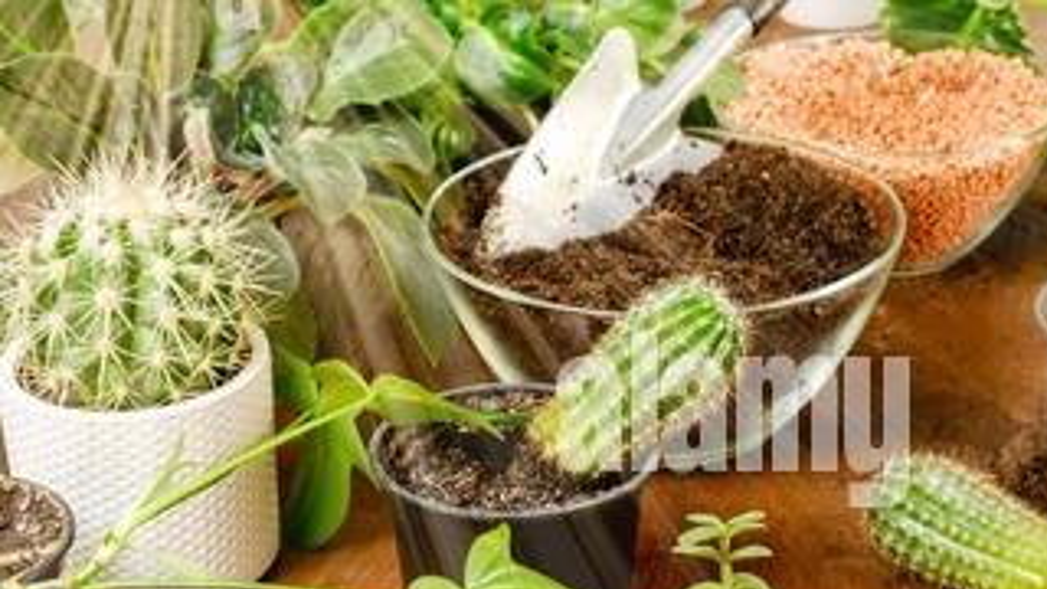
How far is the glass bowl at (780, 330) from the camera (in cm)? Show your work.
Edges: (424, 240), (905, 240)
Actual size ≈ 17.9 cm
Apparent size = 905 - 424 = 481 px
Focal length ≈ 3330 px
Distance = focal length · actual size / apparent size = 3330 · 17.9 / 481 = 123.9 cm
